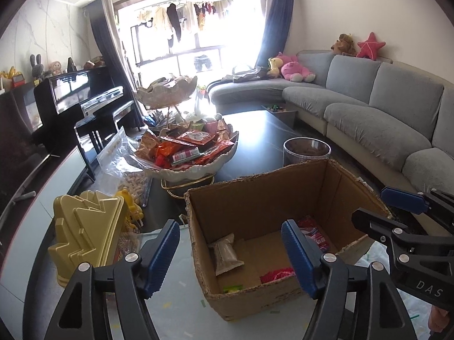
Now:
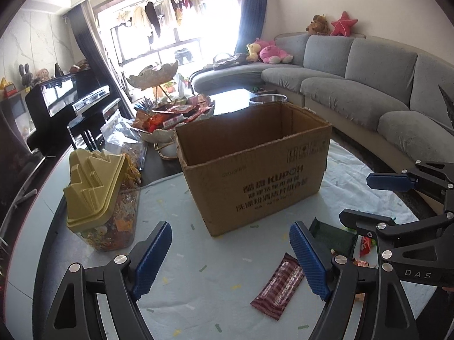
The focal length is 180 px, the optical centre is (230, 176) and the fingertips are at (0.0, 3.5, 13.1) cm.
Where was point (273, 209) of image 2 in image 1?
[301, 296]
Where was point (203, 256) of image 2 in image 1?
[214, 339]
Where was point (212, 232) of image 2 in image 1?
[227, 320]
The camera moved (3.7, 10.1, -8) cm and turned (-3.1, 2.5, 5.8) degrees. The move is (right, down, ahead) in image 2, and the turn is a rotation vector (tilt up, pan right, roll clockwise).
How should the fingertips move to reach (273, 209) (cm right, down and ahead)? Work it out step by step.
In image 1: (301, 296)
Lens distortion: too large to triangulate
Estimated depth ~ 30.6 cm
Right of the camera ~ 7.7 cm
Down from the camera ~ 5.9 cm
Offset = (right, down, depth) - fingertips = (7.7, 5.9, 30.6) - (0.0, 3.5, 13.1) = (7.7, 2.4, 17.5) cm
Between the fingers? no
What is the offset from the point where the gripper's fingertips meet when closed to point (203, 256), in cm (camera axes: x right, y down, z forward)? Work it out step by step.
In image 1: (214, 339)
Lens distortion: too large to triangulate
Estimated depth ~ 27.2 cm
Right of the camera ~ -4.5 cm
Down from the camera ~ 13.2 cm
Offset = (right, down, depth) - fingertips = (-4.5, 13.2, 27.2) - (0.0, 3.5, 13.1) = (-4.5, 9.7, 14.1) cm
Between the fingers? no
